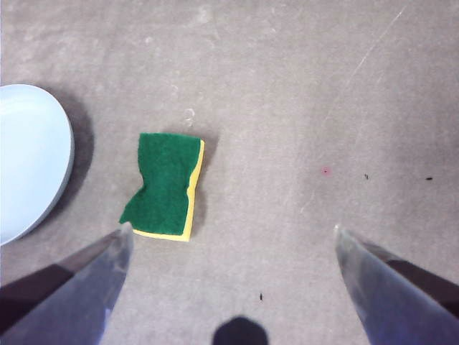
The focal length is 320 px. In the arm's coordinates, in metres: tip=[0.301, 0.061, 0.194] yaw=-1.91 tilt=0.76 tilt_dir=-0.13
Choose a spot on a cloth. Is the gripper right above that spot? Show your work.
Cloth: pixel (163, 185)
Spot straight below the gripper: (270, 269)
Offset right in the image ≈ -0.099 m
Offset up in the image ≈ 0.075 m
Image right, in the arm's axes = (cos(yaw), sin(yaw)) = (cos(-1.91), sin(-1.91)) = (-0.333, -0.943)
Image up, in the arm's axes = (-sin(yaw), cos(yaw)) = (0.943, -0.333)
Move = offset right × image right + offset up × image up = -0.099 × (-0.333, -0.943) + 0.075 × (0.943, -0.333) = (0.104, 0.068) m
New position = tip + move = (0.301, 0.061) + (0.104, 0.068) = (0.405, 0.129) m
Length of the move = √(0.104² + 0.068²) = 0.124 m
Lined up (within 0.02 m)? 0.124 ≥ 0.02, so no
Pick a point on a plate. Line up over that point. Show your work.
Plate: pixel (28, 157)
Spot straight below the gripper: (270, 269)
Offset right in the image ≈ -0.282 m
Offset up in the image ≈ 0.127 m
Image right, in the arm's axes = (cos(yaw), sin(yaw)) = (cos(-1.91), sin(-1.91)) = (-0.333, -0.943)
Image up, in the arm's axes = (-sin(yaw), cos(yaw)) = (0.943, -0.333)
Move = offset right × image right + offset up × image up = -0.282 × (-0.333, -0.943) + 0.127 × (0.943, -0.333) = (0.214, 0.224) m
New position = tip + move = (0.301, 0.061) + (0.214, 0.224) = (0.515, 0.285) m
Length of the move = √(0.214² + 0.224²) = 0.310 m
Lined up to begin with (within 0.02 m)? 0.310 ≥ 0.02, so no
